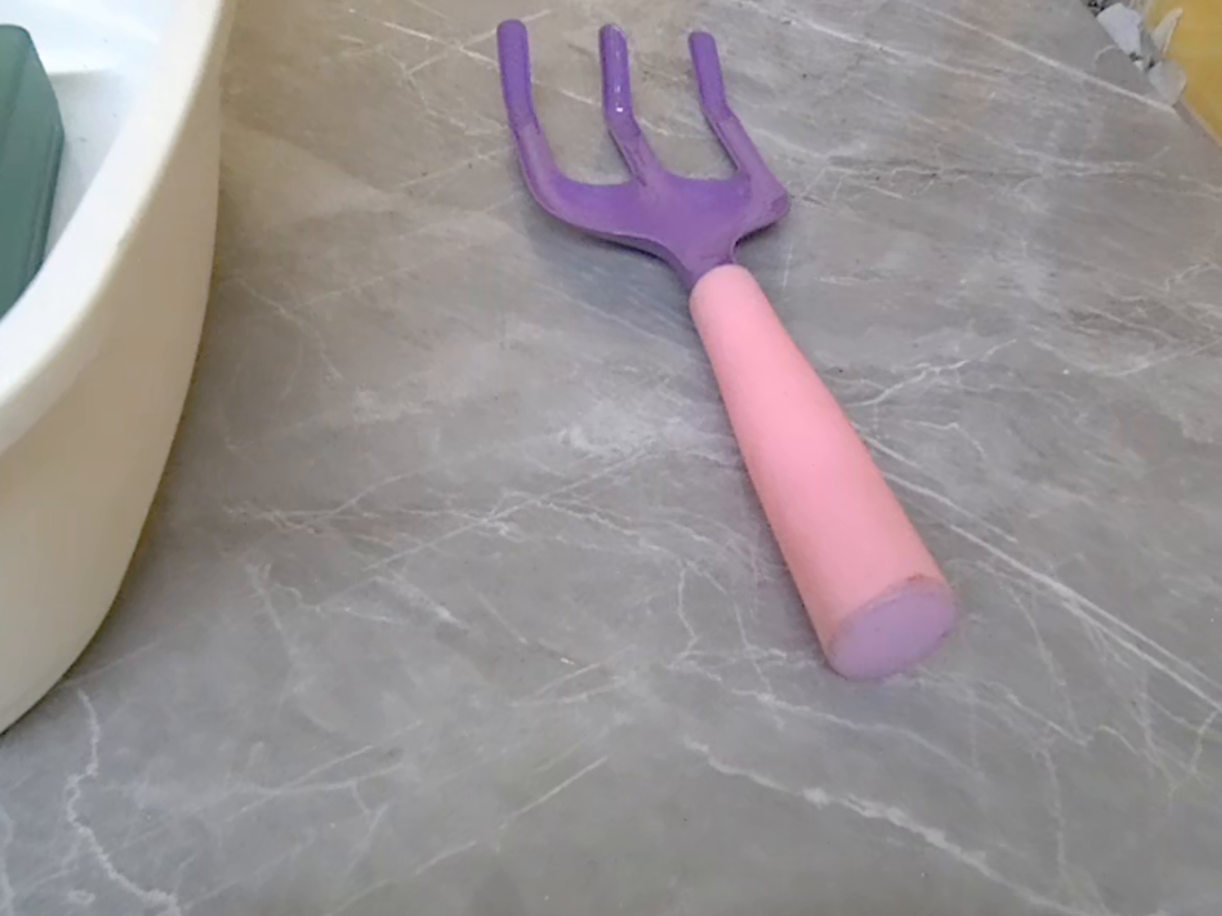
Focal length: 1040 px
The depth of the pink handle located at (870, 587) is 19.1cm.
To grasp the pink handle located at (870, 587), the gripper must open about 2.3cm.
